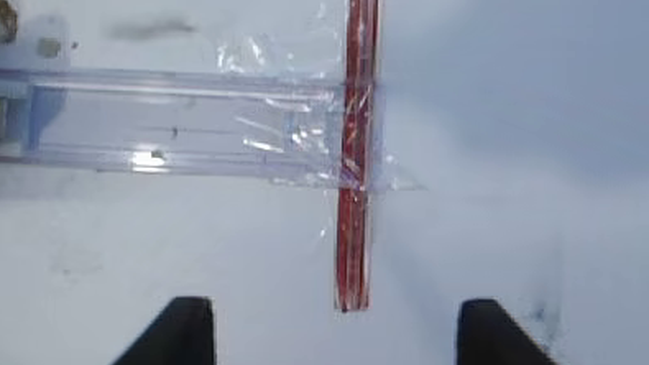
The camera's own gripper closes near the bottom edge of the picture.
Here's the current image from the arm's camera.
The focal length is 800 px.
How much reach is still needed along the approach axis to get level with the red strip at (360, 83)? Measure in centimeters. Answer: 17.2 centimeters
